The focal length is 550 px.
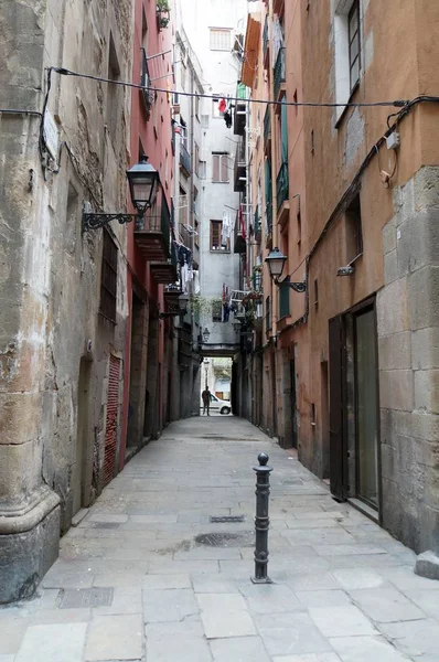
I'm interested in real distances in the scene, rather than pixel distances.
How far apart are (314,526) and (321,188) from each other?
6.00 meters

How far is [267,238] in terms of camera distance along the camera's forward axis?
737 inches

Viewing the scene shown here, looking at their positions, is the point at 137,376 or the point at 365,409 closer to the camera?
the point at 365,409

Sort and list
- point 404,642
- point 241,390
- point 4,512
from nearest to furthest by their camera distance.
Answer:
point 404,642
point 4,512
point 241,390

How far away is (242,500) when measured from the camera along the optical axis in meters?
8.13

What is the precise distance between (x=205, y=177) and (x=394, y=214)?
3188cm

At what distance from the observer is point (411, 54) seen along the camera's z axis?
5375mm

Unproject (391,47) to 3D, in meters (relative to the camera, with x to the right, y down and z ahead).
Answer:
(1.87, -3.09, 5.95)

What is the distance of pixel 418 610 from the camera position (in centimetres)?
414

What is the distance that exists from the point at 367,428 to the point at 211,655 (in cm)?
465

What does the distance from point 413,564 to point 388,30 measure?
18.4 feet

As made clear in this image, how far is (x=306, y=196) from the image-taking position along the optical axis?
11688mm

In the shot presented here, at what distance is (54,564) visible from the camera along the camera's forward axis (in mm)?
5172

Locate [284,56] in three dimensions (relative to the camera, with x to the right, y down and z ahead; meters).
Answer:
(1.82, -7.73, 15.40)

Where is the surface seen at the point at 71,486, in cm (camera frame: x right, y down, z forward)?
(-174, 182, 642)

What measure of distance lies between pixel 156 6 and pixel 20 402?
621 inches

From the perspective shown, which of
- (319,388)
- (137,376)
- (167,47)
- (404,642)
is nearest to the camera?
(404,642)

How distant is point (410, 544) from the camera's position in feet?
18.1

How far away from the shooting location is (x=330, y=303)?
9.20 meters

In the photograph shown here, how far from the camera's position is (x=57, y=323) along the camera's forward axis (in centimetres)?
568

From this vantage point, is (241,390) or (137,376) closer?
(137,376)

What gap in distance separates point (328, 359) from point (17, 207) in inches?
243

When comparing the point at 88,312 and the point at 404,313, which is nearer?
the point at 404,313
